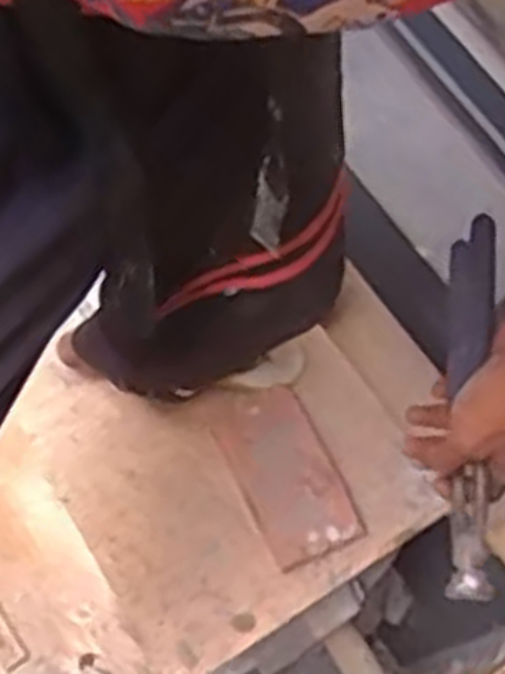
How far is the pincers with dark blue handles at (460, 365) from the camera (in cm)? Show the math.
Endpoints: (473, 220), (473, 600)
Physical size ≈ 22.3 cm
Size in the image = 600 - 220 = 380 px
Focal length ≈ 1100 px
Depth = focal length × physical size / size in the image = 1100 × 22.3 / 380 = 64.6 cm
